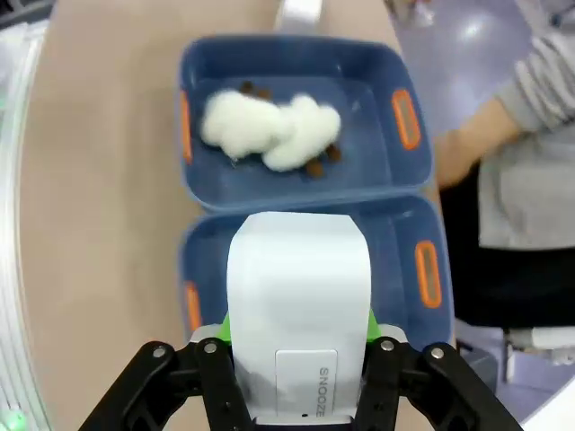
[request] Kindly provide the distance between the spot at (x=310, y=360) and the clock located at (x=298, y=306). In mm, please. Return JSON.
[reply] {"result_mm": 21}
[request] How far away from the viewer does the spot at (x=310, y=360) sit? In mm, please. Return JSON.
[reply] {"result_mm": 104}
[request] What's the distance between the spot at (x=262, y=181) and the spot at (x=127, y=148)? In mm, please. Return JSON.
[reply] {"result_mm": 177}
